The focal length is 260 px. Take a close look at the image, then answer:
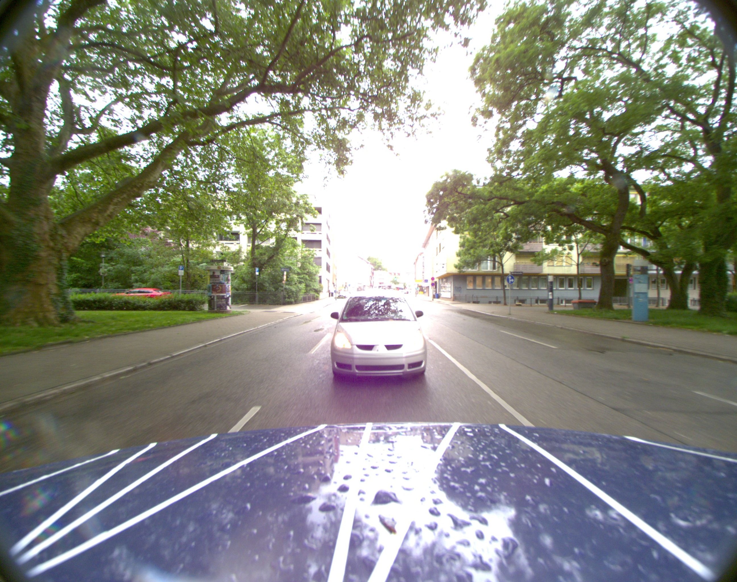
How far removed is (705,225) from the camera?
11.6 meters

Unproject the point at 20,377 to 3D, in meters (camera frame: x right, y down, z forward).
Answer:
(-6.53, 1.56, 4.83)

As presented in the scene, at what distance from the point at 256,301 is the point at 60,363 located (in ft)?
69.1

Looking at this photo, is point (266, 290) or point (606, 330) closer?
point (606, 330)

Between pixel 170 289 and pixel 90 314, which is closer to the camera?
pixel 90 314

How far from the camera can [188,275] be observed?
27449 mm

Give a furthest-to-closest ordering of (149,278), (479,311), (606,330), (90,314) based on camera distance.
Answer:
1. (149,278)
2. (479,311)
3. (90,314)
4. (606,330)

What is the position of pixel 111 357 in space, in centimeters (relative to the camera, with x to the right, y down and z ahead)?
(-625, 155, 625)

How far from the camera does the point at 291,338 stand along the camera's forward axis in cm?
918

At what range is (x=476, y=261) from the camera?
28.7 meters

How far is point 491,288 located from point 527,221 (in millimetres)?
15642

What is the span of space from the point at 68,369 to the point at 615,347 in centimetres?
1402

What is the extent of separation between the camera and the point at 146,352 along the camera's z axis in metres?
6.93

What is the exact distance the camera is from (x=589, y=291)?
3591cm

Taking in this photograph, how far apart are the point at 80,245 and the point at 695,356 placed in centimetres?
1854

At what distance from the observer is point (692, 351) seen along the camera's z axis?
7.04m

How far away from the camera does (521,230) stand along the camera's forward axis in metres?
19.0

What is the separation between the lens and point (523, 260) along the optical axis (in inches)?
1377

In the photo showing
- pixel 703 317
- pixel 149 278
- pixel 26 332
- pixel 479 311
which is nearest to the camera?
pixel 26 332

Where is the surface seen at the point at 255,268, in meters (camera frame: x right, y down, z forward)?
(-11.42, -2.58, 25.87)

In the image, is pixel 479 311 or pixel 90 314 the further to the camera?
pixel 479 311

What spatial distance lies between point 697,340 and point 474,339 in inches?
274

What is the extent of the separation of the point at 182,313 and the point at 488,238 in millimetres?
22585
